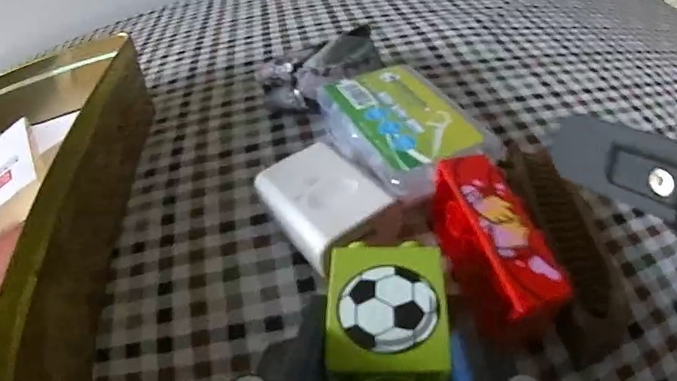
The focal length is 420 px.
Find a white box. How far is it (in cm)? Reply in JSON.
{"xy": [319, 196], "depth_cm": 14.5}
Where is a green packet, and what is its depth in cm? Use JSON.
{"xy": [387, 117], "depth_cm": 16.9}
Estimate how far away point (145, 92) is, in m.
0.206
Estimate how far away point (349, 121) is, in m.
0.169
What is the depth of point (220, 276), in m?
0.145
